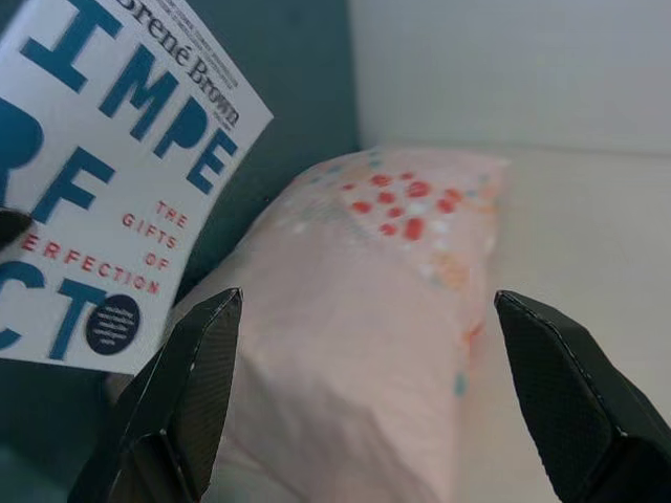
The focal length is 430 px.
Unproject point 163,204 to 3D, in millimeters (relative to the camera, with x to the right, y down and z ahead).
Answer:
(-89, -23, 223)

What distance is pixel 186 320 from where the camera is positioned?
0.09 metres

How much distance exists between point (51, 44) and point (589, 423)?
0.685 ft

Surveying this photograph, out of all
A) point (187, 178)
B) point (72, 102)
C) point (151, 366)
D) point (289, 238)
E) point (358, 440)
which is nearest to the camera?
point (151, 366)

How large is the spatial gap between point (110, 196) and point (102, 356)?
80mm

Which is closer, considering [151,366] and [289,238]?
[151,366]

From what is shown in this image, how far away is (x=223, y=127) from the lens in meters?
0.24

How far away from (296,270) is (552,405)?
0.41 metres

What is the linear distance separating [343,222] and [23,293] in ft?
1.32

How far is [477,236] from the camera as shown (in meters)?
0.56

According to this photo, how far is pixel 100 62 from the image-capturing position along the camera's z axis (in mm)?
179

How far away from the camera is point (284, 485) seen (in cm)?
41.1

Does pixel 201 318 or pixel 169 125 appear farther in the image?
pixel 169 125

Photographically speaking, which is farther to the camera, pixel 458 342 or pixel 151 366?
pixel 458 342

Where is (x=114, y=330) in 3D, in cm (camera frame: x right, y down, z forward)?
(-11.0, 4.2, 21.5)

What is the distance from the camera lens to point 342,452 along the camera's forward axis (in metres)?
0.36

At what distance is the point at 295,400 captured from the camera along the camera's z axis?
1.264 feet

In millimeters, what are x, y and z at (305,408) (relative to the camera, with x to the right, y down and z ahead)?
(-24, 142, 380)

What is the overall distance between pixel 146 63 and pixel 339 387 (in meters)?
0.29

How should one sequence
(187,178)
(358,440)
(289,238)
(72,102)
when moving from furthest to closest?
(289,238), (358,440), (187,178), (72,102)

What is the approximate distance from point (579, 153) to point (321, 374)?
2.497ft

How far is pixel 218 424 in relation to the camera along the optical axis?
90 millimetres

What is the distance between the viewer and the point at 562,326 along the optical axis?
0.09 meters
